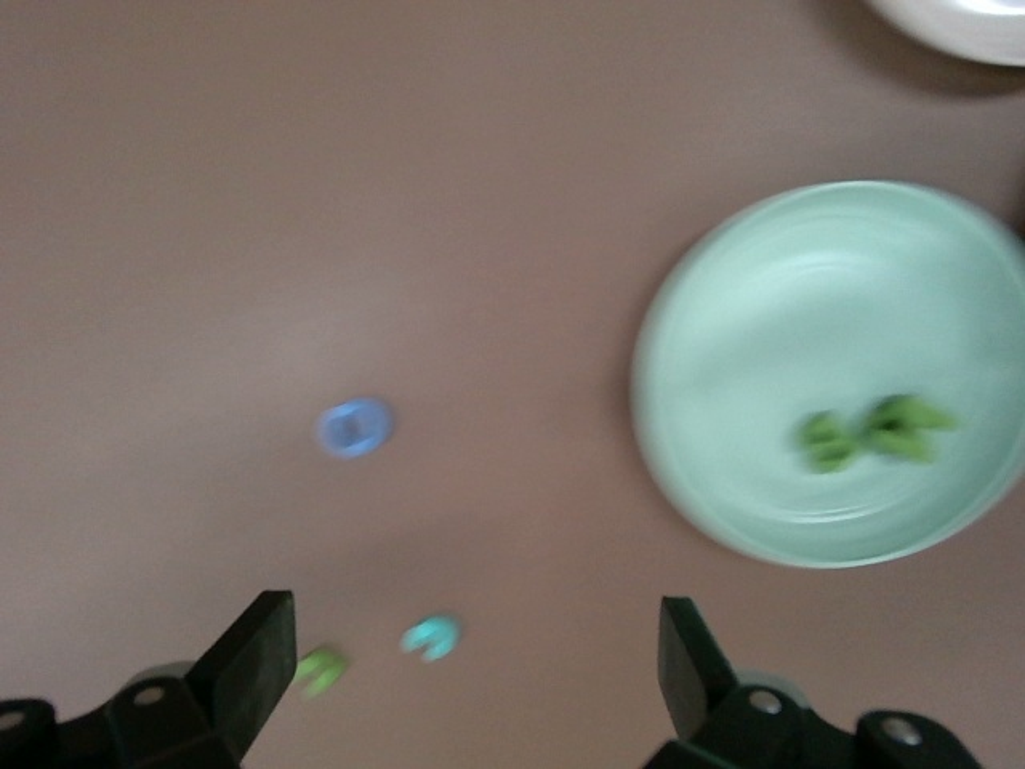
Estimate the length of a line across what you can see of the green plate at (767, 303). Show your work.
Real span: about 19.8 cm
Edge pixels: (828, 185), (828, 567)
Apparent span = 567 - 185 = 382 px
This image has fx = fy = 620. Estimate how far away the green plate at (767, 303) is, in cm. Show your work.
Depth = focal length * real span / apparent span = 620 * 19.8 / 382 = 32.1 cm
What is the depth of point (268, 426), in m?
0.35
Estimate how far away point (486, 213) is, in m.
0.32
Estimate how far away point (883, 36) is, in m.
0.30
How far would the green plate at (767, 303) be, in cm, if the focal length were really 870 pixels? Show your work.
Depth = focal length * real span / apparent span = 870 * 19.8 / 382 = 45.1 cm
